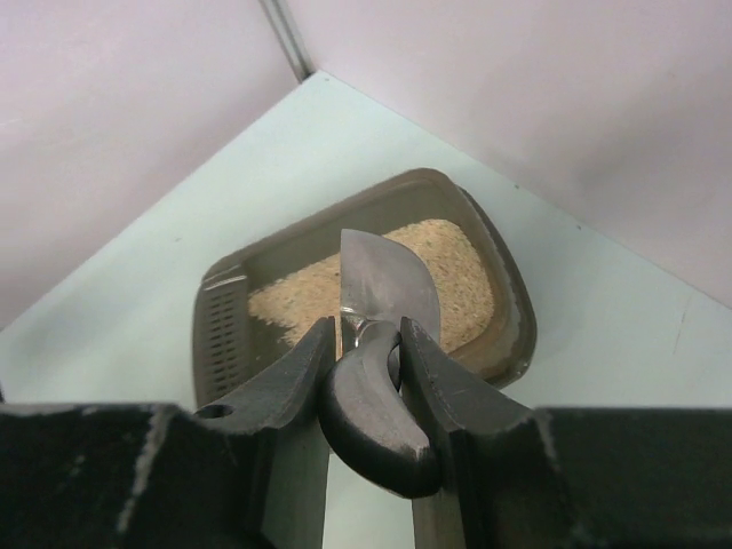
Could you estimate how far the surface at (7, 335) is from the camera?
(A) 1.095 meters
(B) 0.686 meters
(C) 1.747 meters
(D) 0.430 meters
(B) 0.686 meters
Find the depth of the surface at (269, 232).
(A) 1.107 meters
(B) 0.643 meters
(B) 0.643 meters
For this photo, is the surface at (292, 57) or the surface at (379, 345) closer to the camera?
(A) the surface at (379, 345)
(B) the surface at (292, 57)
(A) the surface at (379, 345)
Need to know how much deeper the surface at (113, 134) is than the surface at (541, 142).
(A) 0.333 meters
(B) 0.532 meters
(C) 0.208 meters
(C) 0.208 meters
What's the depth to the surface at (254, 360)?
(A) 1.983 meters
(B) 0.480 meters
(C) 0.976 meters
(B) 0.480 meters
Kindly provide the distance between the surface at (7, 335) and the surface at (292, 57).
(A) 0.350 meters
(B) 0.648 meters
(B) 0.648 meters
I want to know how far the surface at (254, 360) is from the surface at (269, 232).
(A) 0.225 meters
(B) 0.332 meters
(A) 0.225 meters
